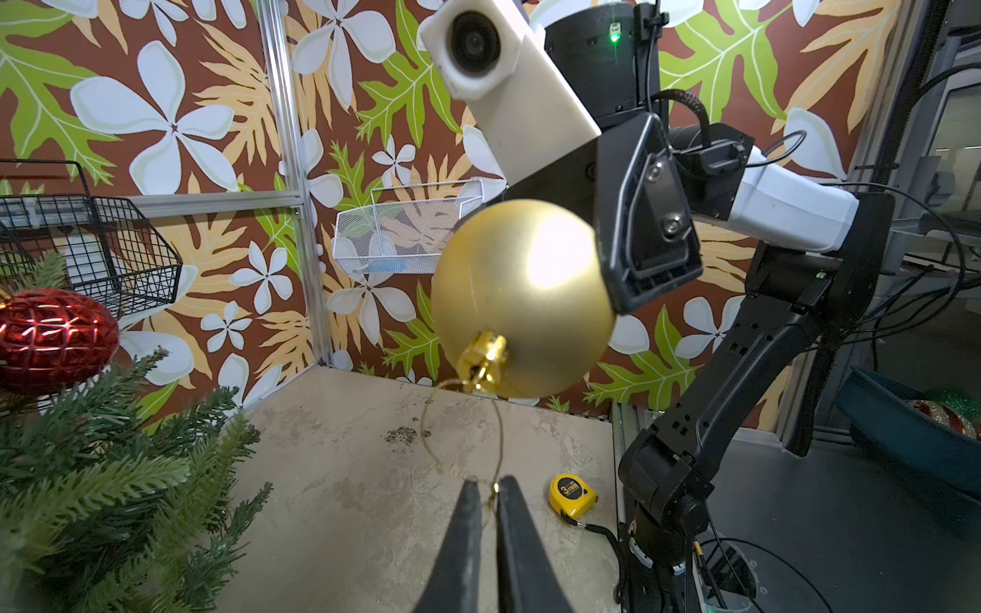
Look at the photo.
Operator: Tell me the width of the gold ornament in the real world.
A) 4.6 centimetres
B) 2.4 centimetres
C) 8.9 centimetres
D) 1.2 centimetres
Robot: A
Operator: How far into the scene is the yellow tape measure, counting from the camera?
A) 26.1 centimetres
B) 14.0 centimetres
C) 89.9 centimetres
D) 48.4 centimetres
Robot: D
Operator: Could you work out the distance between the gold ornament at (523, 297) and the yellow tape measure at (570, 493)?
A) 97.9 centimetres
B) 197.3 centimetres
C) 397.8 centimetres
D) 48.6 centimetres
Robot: D
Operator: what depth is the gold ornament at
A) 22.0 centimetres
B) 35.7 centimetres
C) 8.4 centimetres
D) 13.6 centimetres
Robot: C
